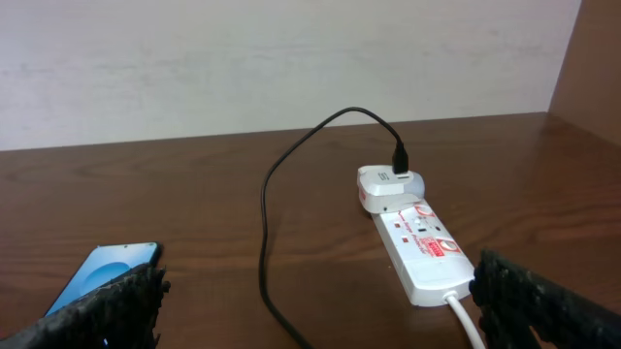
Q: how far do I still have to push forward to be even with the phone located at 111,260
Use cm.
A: Approximately 18.9 cm.
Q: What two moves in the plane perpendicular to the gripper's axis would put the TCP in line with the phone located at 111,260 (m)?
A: The gripper should go 0.209 m left and 0.150 m down.
